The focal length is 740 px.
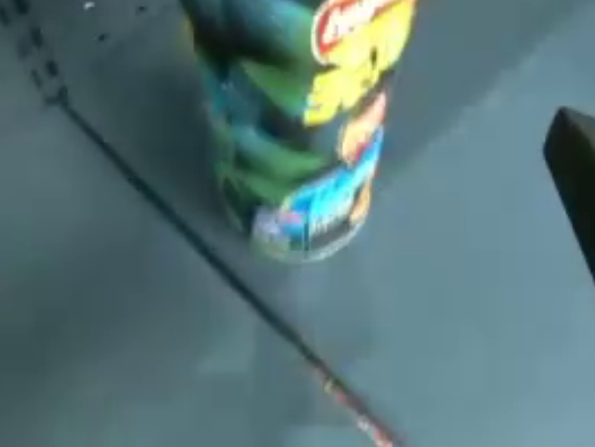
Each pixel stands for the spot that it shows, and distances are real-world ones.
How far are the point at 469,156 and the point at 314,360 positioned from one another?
0.392ft

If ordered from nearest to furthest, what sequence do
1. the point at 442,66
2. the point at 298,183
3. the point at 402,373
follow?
the point at 298,183, the point at 402,373, the point at 442,66

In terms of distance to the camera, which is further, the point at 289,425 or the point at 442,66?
the point at 442,66

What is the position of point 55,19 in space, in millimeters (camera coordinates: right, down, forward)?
(-114, -95, 337)

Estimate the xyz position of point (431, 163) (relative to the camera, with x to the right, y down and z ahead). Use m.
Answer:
(0.060, -0.027, 0.355)

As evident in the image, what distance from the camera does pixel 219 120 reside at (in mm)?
253

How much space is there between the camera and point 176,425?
30.5 cm

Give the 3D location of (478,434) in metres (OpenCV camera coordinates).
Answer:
(0.068, 0.080, 0.304)

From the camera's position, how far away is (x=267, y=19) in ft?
0.616

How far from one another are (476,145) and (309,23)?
0.189 m

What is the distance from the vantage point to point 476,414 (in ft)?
1.008

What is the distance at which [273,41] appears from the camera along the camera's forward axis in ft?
0.642

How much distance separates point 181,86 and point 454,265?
15.7 cm

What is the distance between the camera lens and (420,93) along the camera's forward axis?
14.67 inches

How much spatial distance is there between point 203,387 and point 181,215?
0.079 m

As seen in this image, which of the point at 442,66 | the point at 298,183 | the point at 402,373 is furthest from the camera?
the point at 442,66

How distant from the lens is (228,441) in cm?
30.2

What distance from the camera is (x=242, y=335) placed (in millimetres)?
321

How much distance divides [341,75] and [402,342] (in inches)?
5.61

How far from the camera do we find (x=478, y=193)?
0.348m

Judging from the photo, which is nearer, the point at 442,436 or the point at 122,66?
the point at 442,436

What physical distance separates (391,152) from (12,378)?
7.74 inches
